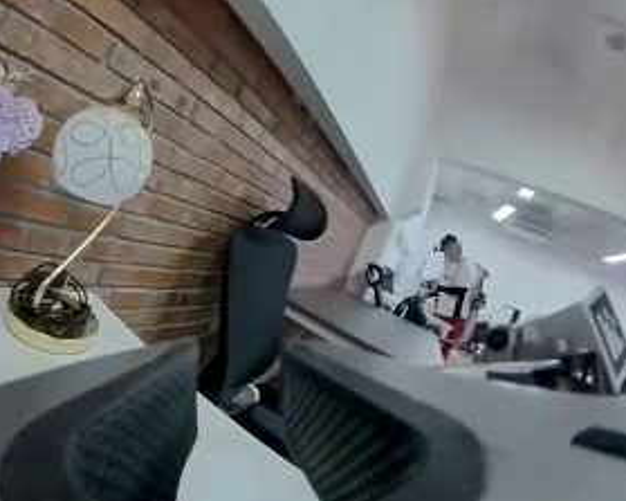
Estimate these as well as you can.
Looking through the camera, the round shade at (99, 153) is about 0.33 m away.
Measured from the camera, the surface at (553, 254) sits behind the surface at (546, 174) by 2.10 m.
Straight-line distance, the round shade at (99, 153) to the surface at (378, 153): 1.59 m.
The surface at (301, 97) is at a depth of 0.98 m.
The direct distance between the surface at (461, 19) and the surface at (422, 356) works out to 2.65 m.
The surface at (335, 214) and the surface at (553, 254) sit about 4.51 m from each other.
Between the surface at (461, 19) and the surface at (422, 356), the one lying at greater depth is the surface at (461, 19).
